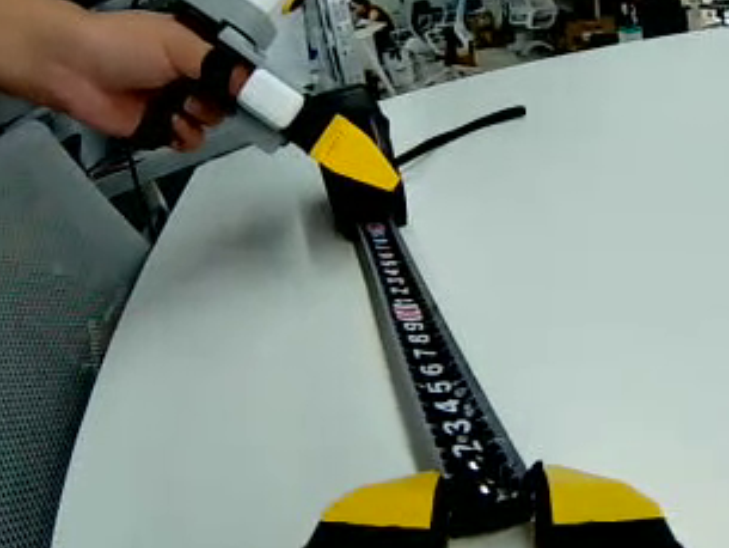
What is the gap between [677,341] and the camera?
0.153m

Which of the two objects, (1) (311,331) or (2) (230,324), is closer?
(1) (311,331)

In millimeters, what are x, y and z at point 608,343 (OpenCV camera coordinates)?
(86, 26, 165)

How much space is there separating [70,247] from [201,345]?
0.175 meters

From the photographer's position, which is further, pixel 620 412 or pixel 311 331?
pixel 311 331

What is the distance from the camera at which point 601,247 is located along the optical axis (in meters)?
0.218

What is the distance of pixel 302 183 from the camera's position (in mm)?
448

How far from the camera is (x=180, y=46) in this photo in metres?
0.254

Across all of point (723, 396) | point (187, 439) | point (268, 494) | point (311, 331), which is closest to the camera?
point (723, 396)

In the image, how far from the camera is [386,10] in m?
5.232

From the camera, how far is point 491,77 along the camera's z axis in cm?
65.1

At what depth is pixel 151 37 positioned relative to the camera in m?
0.252

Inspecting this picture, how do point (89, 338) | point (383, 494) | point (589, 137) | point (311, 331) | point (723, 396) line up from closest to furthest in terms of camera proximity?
point (383, 494)
point (723, 396)
point (311, 331)
point (89, 338)
point (589, 137)

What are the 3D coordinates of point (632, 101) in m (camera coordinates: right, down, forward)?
(0.243, -0.161, 0.401)

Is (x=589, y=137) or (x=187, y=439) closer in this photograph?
(x=187, y=439)

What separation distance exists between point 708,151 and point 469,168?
0.564ft

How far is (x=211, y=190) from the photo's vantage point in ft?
1.744

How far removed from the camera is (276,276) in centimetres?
29.8

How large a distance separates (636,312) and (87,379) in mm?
316

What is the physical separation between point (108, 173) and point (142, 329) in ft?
3.406

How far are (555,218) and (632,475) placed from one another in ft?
0.544

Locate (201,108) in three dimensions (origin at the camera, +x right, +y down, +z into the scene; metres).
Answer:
(-0.101, -0.094, 0.281)

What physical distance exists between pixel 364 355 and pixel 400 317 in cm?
2.4
